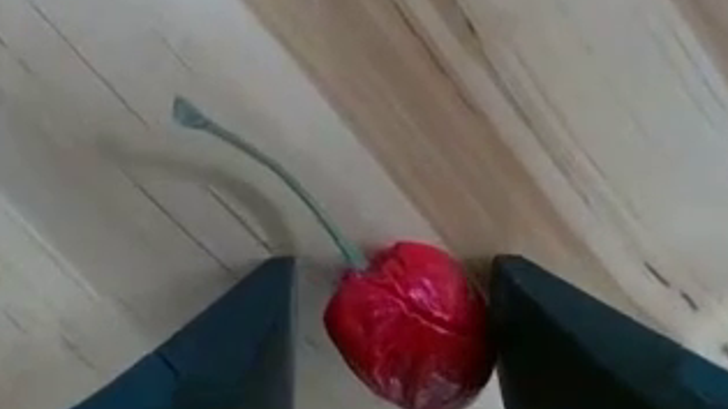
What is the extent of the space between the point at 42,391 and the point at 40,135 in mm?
42

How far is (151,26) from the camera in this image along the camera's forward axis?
9.8 centimetres

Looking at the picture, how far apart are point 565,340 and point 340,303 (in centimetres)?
3.3

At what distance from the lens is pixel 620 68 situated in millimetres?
104

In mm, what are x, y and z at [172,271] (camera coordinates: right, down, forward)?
(-29, 10, 111)

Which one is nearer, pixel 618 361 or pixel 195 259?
pixel 618 361

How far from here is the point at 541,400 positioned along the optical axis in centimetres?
8.9

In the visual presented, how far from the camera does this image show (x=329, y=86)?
0.10 m

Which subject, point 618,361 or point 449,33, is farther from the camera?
point 449,33

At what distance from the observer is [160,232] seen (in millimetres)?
109

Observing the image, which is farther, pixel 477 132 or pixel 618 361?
pixel 477 132

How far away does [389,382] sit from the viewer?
102 mm

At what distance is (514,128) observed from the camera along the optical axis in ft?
0.35

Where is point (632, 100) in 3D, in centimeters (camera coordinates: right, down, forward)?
(3.7, -1.5, 10.6)

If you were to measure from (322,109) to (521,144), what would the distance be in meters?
0.03

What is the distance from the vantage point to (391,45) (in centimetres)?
10.1
